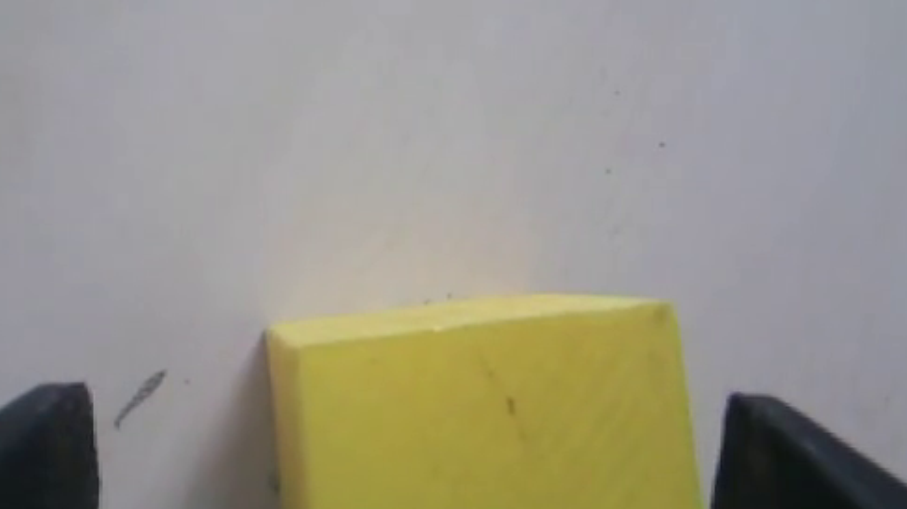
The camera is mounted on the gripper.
The gripper's vertical error to the yellow cube seen at (488, 498), expressed in its own frame, is 12 millimeters down.
The fingertips would come level with the yellow cube seen at (488, 498) after a forward move of 6 millimeters.
To be in line with the yellow cube seen at (488, 498), the fingertips should slide 9 millimeters right.
